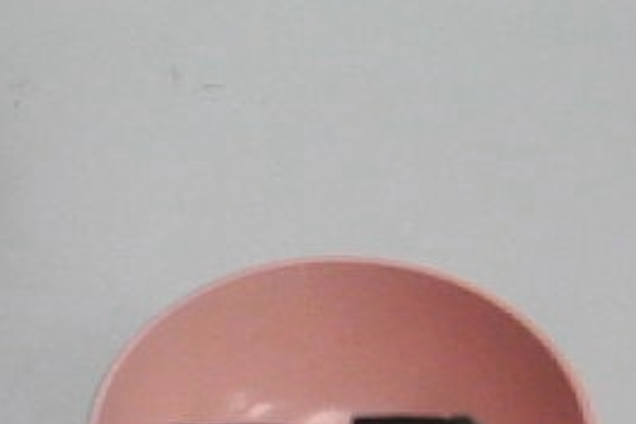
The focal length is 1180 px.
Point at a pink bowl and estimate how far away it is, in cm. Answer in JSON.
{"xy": [307, 345], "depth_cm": 37.2}
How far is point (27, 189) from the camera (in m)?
0.493
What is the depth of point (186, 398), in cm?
35.5
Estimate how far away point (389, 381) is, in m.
0.371
